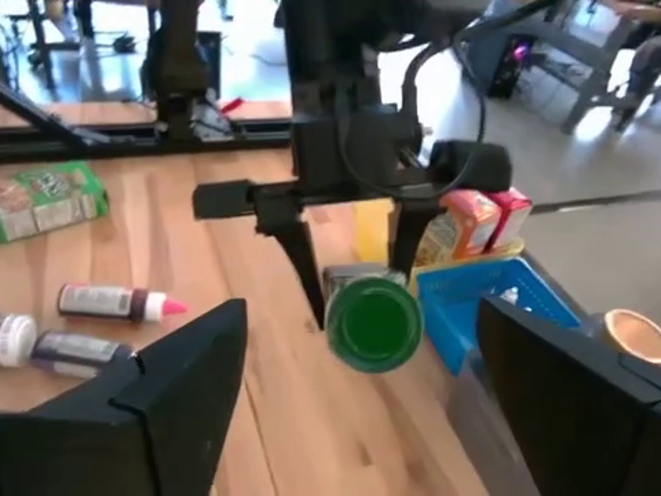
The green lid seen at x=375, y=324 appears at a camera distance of 20 cm.
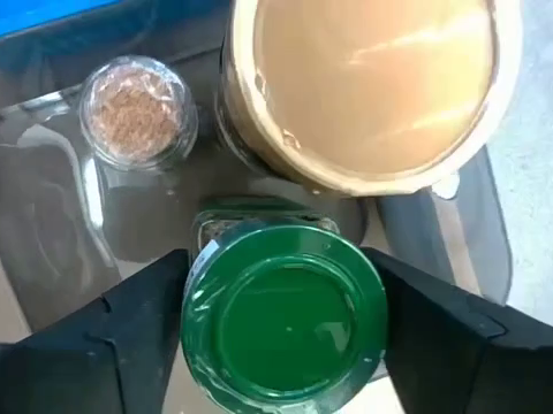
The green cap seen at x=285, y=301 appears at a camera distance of 8 cm.
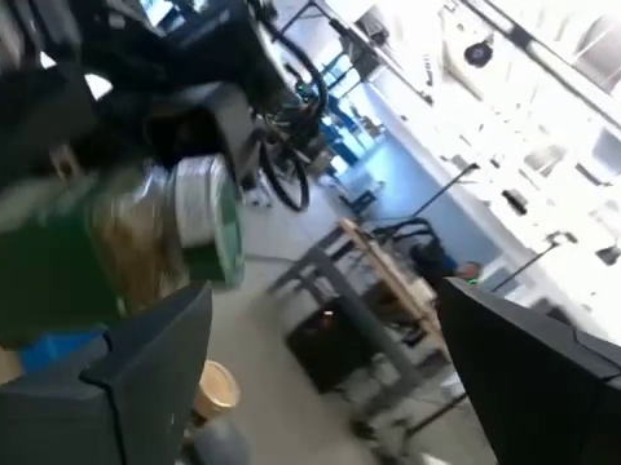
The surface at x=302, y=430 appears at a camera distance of 237 cm.
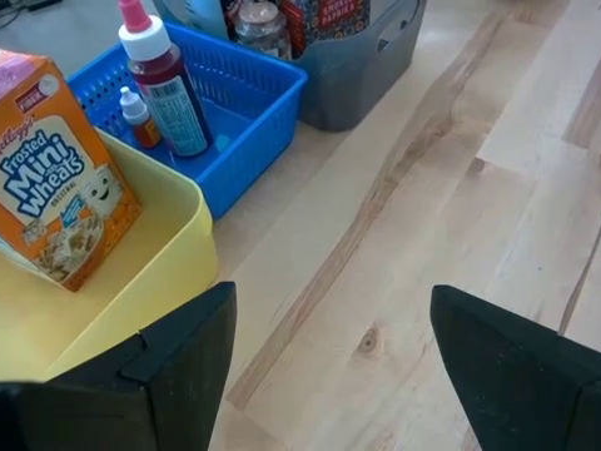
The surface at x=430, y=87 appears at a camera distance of 33 cm.
